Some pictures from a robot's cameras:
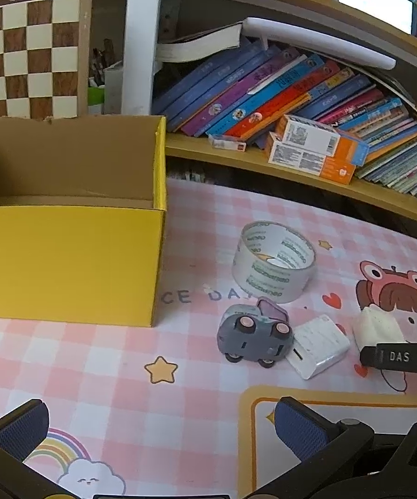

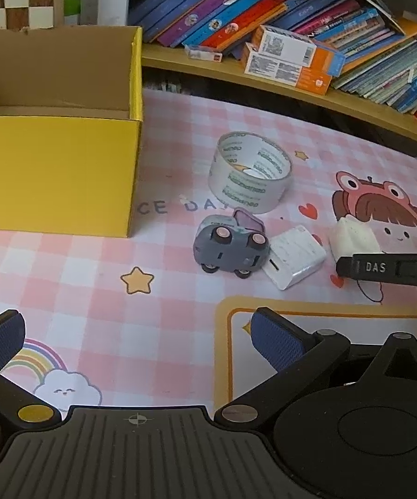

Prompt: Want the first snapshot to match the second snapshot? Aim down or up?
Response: down

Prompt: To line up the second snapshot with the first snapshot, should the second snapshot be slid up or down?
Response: down

